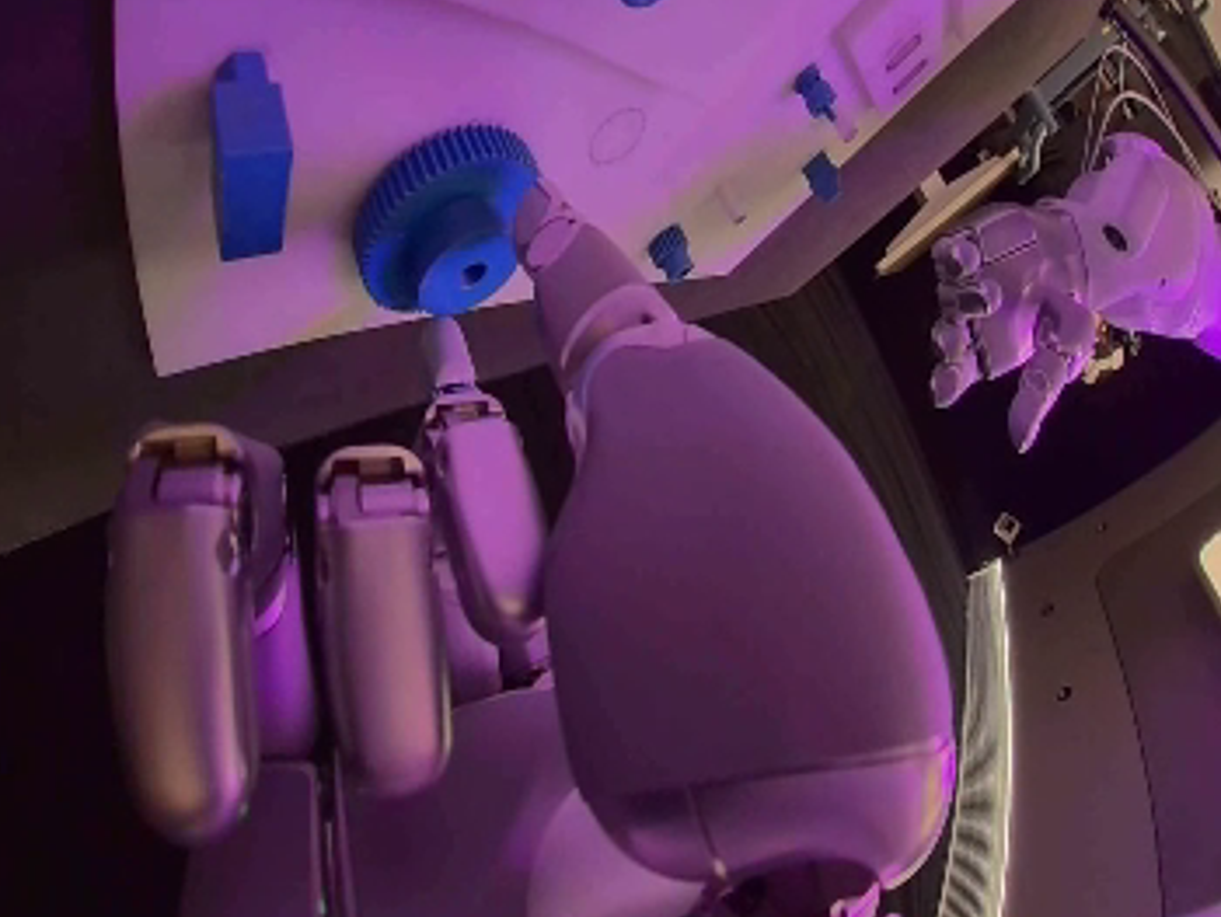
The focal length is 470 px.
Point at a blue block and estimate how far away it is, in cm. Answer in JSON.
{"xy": [249, 151], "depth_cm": 5.8}
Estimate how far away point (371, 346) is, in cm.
18.3
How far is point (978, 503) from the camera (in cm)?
202.4
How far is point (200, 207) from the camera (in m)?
0.083
